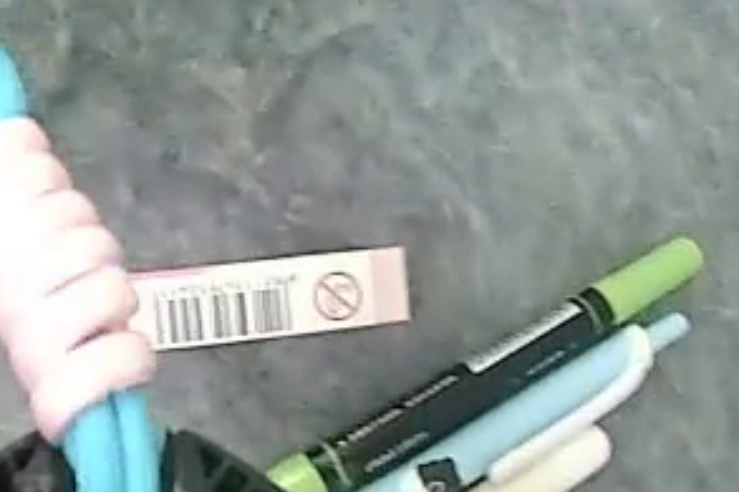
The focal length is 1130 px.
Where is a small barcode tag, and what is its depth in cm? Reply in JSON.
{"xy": [263, 301], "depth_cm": 23.5}
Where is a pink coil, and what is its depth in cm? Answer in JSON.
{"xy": [39, 278], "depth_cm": 12.5}
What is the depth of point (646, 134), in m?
0.26
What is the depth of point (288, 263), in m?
0.24
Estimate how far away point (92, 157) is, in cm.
24.2
